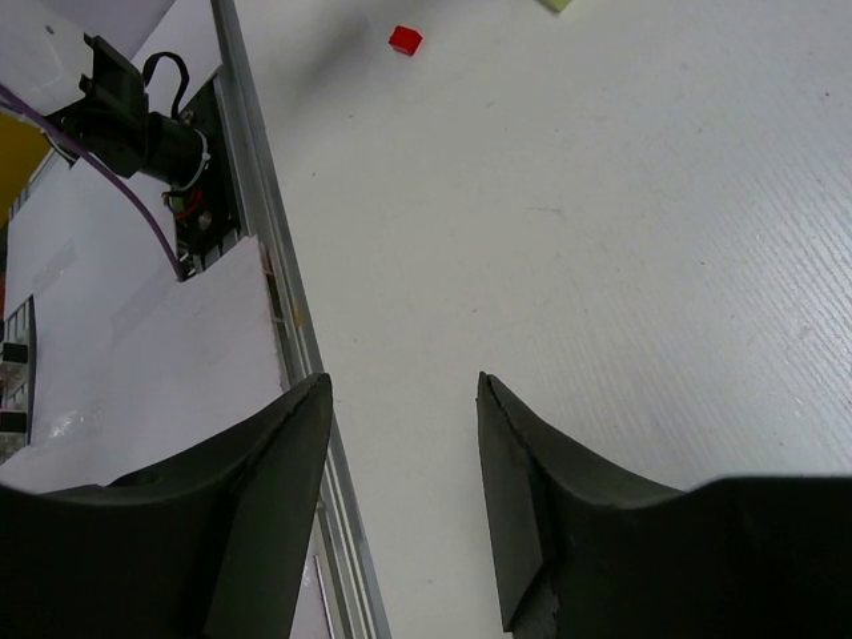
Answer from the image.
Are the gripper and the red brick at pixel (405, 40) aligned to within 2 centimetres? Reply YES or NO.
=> NO.
